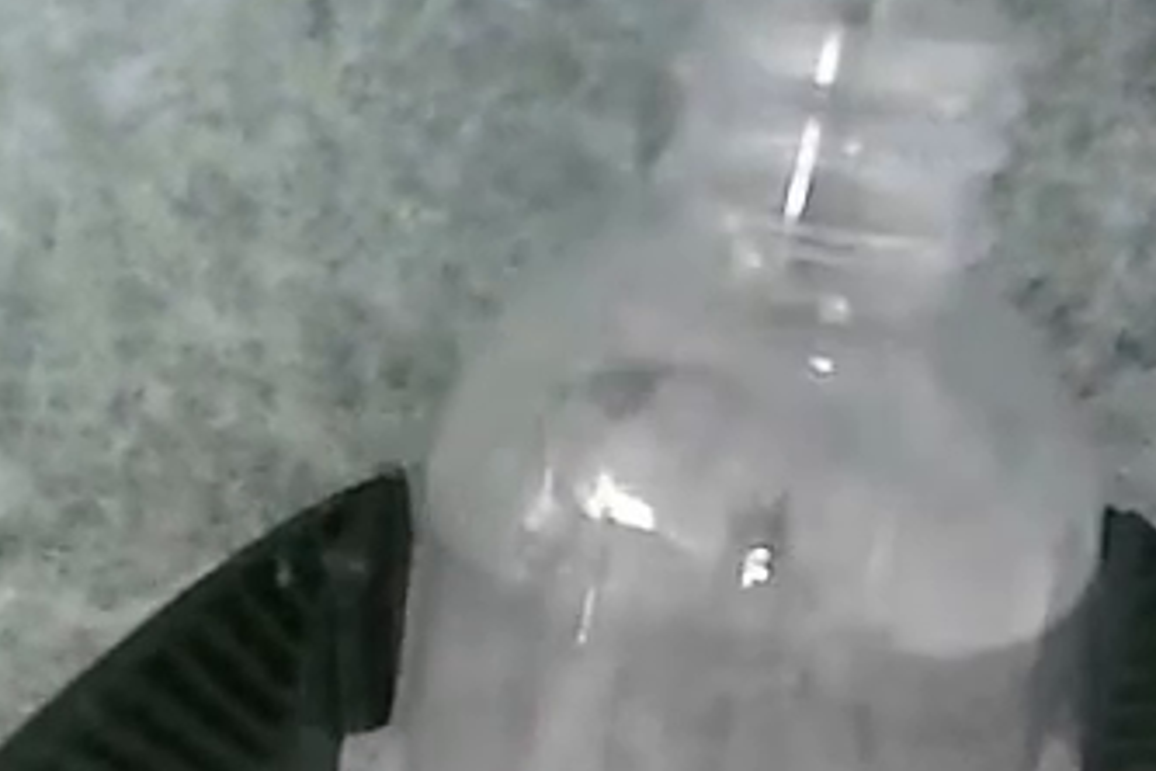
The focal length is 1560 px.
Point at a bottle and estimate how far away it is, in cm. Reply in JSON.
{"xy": [810, 404], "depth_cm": 11.5}
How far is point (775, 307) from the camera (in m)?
0.11
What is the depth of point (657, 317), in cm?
11.5
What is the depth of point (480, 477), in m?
0.12
